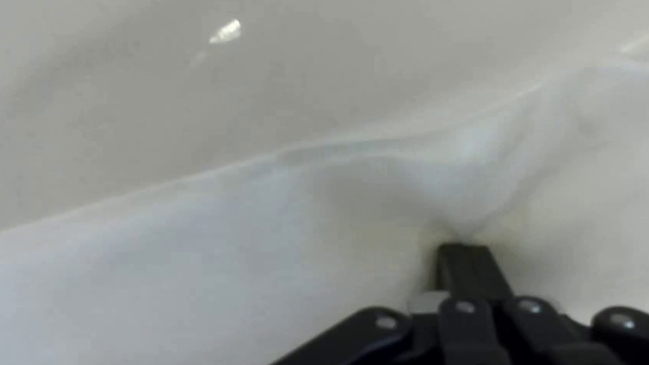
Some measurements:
Q1. How far does the camera sit from the linkage bars at <331, 351>?
A1. I'd estimate 10.8 cm.

Q2. How far does the camera sit from pixel <48, 65>?
A2. I'd estimate 13.9 cm.

Q3. How far does the camera sit from pixel <502, 202>?
A3. I'd estimate 15.8 cm.

Q4. How far does the camera sit from pixel <65, 207>?
A4. I'd estimate 15.1 cm.

Q5. How far does the camera sit from pixel <428, 59>?
A5. I'd estimate 14.3 cm.

